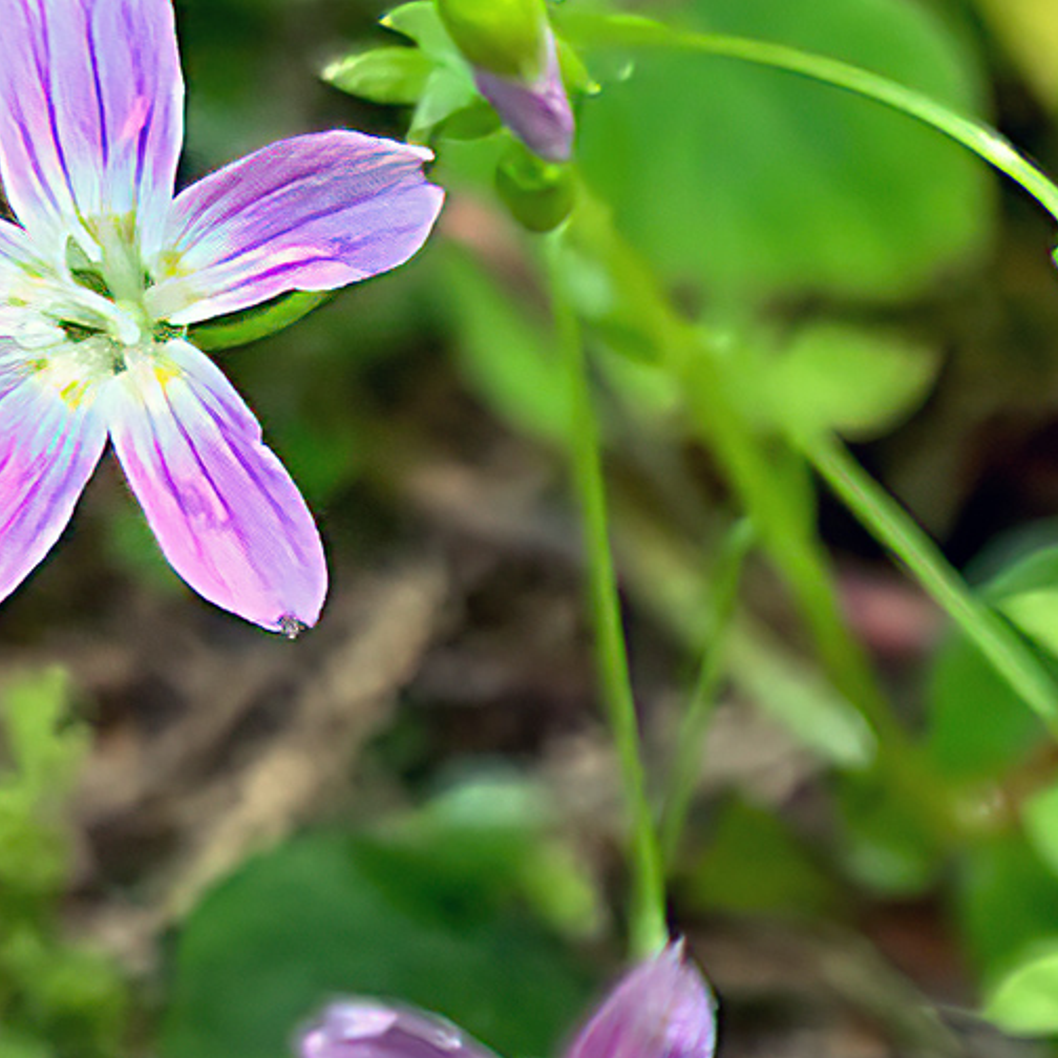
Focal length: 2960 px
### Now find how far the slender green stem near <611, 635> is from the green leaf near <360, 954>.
Approximately 21 millimeters.

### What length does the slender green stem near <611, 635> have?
Approximately 19 millimeters.

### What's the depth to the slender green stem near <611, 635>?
Approximately 80 millimeters.

